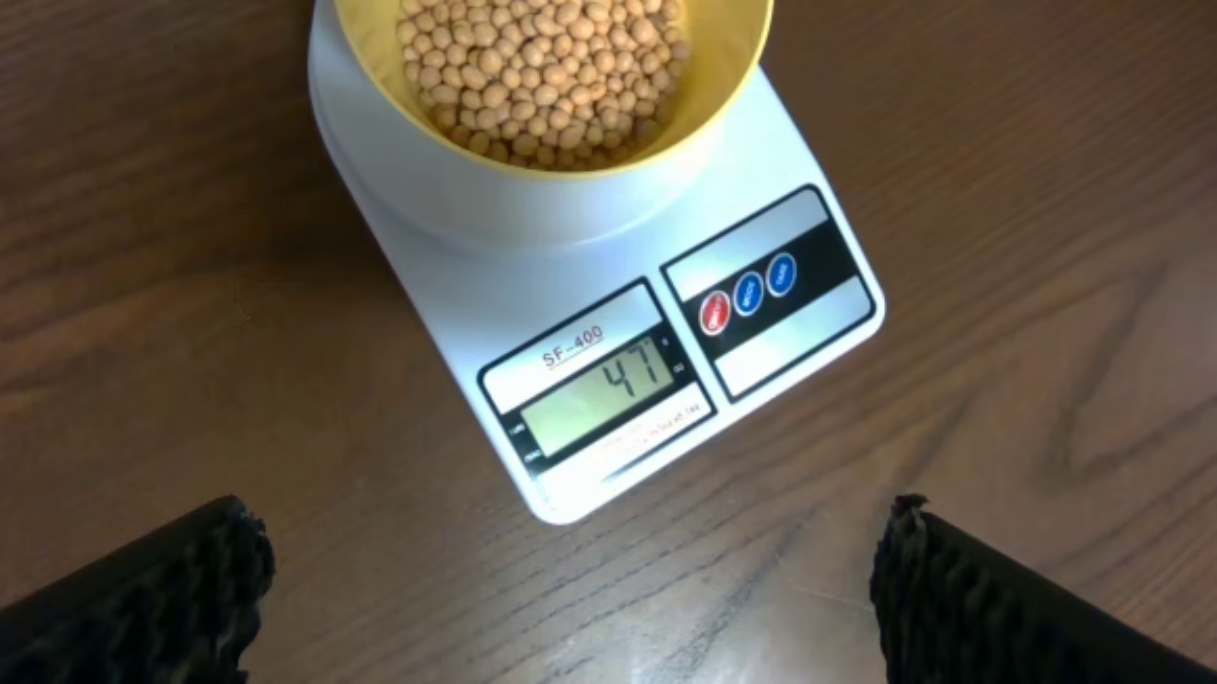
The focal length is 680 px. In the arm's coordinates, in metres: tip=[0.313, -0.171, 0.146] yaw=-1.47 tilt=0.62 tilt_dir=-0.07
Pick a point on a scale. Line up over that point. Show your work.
Scale: at (624, 337)
Where the gripper would land: (527, 472)
Gap right in the picture ~ 0.032 m
Gap up in the picture ~ 0.046 m
Picture right, in the arm's axes = (cos(yaw), sin(yaw)) = (cos(-1.47), sin(-1.47)) = (0.101, -0.995)
Picture up, in the arm's axes = (-sin(yaw), cos(yaw)) = (0.995, 0.101)
Move = gap right * picture right + gap up * picture up = 0.032 * (0.101, -0.995) + 0.046 * (0.995, 0.101) = (0.049, -0.027) m
Target = tip + move = (0.313, -0.171) + (0.049, -0.027) = (0.362, -0.198) m
Length of the move = sqrt(0.049**2 + (-0.027)**2) = 0.056 m
Already lined up (within 0.02 m)? 0.056 >= 0.02, so no
